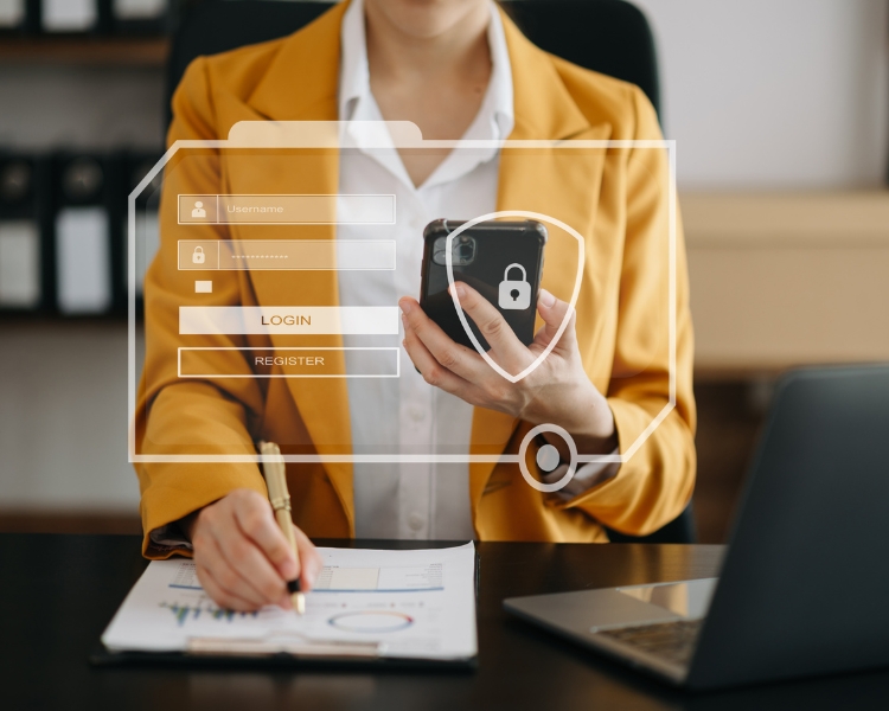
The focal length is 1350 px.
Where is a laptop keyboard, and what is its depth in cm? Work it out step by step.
Pixel: (660, 639)
Opposite edges: (596, 633), (696, 640)
Size in the image = √((696 - 596)² + (640 - 633)²) = 100 px
Real size ≈ 6.1 cm
Depth = focal length × real size / size in the image = 1350 × 6.1 / 100 = 82.3 cm
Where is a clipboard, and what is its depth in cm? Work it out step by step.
Pixel: (288, 646)
Opposite edges: (89, 657), (473, 632)
Size in the image = √((473 - 89)² + (657 - 632)²) = 385 px
Real size ≈ 23.0 cm
Depth = focal length × real size / size in the image = 1350 × 23.0 / 385 = 80.6 cm
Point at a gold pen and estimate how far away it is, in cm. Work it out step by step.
Pixel: (282, 511)
Opposite edges: (269, 442), (301, 614)
Size in the image = √((301 - 269)² + (614 - 442)²) = 175 px
Real size ≈ 11.9 cm
Depth = focal length × real size / size in the image = 1350 × 11.9 / 175 = 91.8 cm
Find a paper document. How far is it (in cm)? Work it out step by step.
Pixel: (333, 610)
Opposite edges: (109, 625), (472, 600)
Size in the image = √((472 - 109)² + (625 - 600)²) = 364 px
Real size ≈ 23.3 cm
Depth = focal length × real size / size in the image = 1350 × 23.3 / 364 = 86.4 cm
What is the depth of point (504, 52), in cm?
114.2
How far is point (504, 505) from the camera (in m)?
1.081
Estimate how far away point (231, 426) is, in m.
1.030
